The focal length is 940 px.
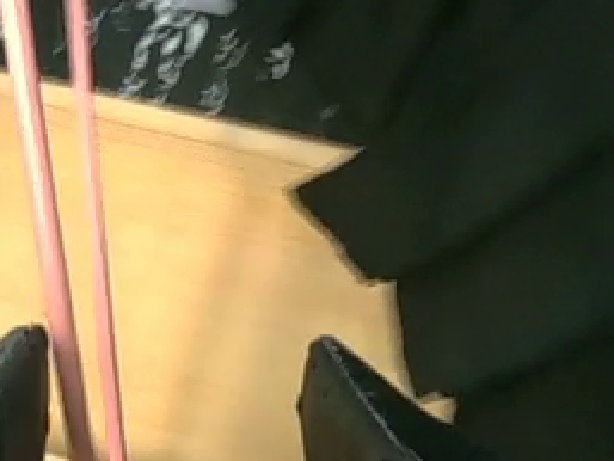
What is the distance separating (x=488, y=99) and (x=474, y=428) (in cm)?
13.8

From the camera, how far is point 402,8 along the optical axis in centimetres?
35.8

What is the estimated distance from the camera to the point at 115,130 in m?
0.59

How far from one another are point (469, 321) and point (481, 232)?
1.61 inches

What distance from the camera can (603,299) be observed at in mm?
274

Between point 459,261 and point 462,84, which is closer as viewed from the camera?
point 462,84

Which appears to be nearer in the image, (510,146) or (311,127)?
(510,146)

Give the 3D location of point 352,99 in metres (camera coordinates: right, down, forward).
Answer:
(0.019, -0.057, 0.411)

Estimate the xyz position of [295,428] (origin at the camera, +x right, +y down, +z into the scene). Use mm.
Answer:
(-8, 115, 546)

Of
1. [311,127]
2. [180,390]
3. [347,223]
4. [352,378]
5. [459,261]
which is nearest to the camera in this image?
[352,378]

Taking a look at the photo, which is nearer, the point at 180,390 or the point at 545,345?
the point at 545,345

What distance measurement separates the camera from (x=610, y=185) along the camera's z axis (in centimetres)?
26.4

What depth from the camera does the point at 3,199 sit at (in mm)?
597

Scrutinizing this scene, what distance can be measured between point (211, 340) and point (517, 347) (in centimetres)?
27.6

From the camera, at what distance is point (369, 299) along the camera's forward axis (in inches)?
22.87

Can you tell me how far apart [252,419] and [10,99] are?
25.5 centimetres

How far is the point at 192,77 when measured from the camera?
0.65 metres

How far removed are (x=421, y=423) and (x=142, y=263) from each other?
0.49m

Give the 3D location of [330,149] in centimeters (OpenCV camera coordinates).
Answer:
(1.3, -4.9, 57.2)

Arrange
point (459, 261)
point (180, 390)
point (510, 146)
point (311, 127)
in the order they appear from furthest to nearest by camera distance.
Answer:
point (311, 127), point (180, 390), point (459, 261), point (510, 146)

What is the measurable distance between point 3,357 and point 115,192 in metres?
0.49

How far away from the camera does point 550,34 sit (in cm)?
26.2

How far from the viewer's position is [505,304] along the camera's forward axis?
0.33 m
